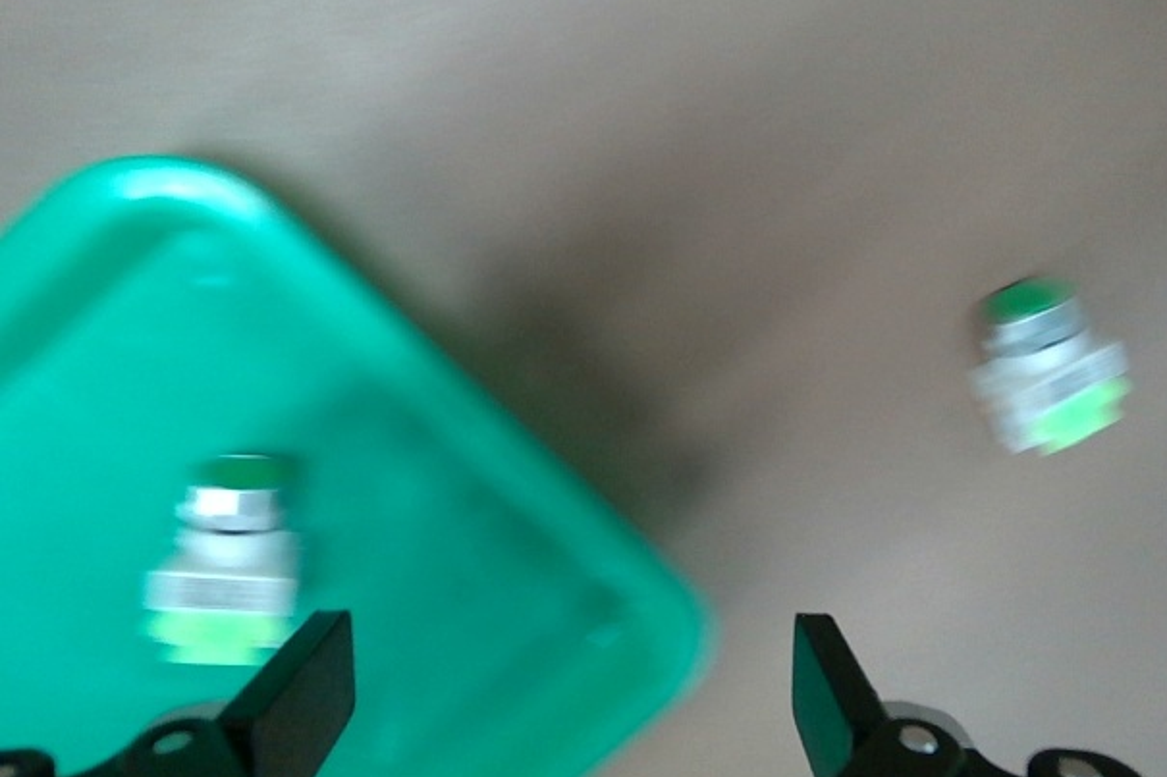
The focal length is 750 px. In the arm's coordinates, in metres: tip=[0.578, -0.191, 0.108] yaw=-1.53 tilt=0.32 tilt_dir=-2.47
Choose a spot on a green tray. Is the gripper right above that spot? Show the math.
Green tray: pixel (182, 328)
Going straight down, the gripper lands at: (538, 445)
Error right in the image ~ -0.110 m
Error up in the image ~ 0.042 m
Image right, in the arm's axes = (cos(yaw), sin(yaw)) = (cos(-1.53), sin(-1.53)) = (0.041, -0.999)
Image up, in the arm's axes = (-sin(yaw), cos(yaw)) = (0.999, 0.041)
Move = error right * image right + error up * image up = -0.110 * (0.041, -0.999) + 0.042 * (0.999, 0.041) = (0.037, 0.112) m
New position = tip + move = (0.578, -0.191) + (0.037, 0.112) = (0.615, -0.079) m
Length of the move = sqrt(0.037**2 + 0.112**2) = 0.118 m
Lined up (within 0.02 m)? 0.118 >= 0.02, so no
